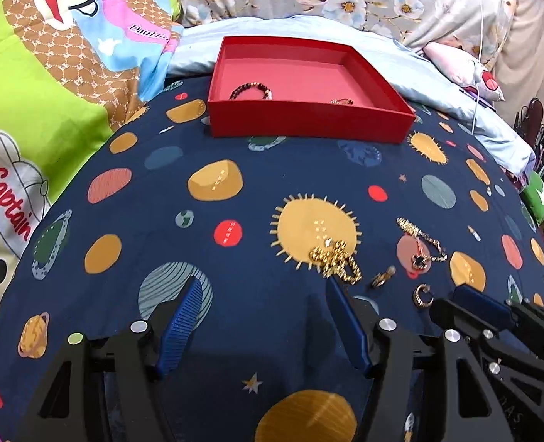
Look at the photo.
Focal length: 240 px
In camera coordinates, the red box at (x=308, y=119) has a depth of 23 cm.
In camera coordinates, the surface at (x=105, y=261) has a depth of 14 cm.
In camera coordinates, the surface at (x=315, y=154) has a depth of 23 cm.
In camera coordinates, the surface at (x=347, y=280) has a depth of 15 cm.
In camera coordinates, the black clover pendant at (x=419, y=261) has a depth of 16 cm.
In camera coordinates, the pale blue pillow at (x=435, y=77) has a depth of 63 cm.
